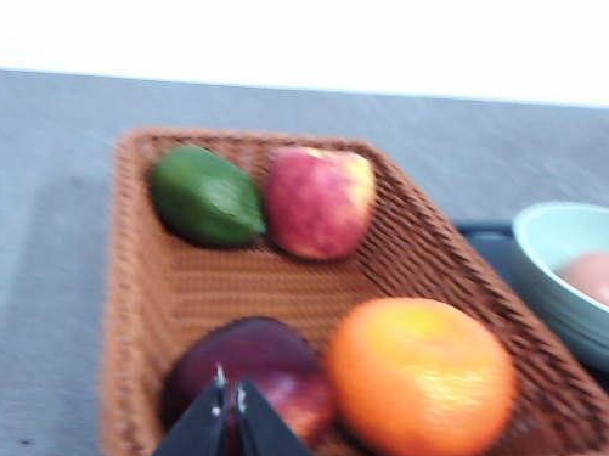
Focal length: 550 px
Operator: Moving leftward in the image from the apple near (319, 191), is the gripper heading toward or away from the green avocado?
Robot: toward
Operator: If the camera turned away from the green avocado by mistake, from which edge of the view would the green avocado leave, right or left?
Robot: left
